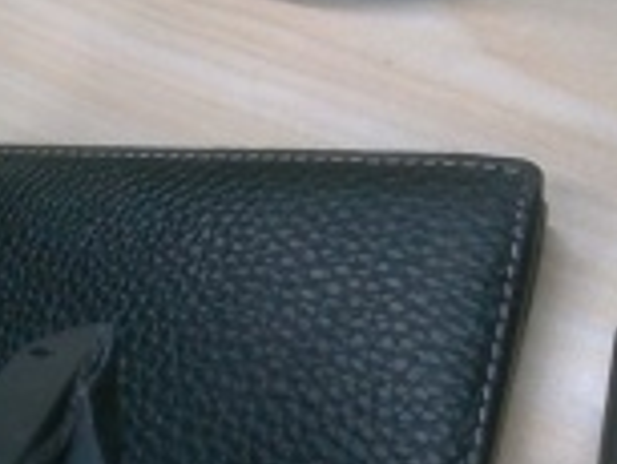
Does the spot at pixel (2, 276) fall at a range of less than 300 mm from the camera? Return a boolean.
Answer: true
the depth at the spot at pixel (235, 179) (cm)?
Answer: ~14.3 cm
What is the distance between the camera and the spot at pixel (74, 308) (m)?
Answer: ~0.140 m
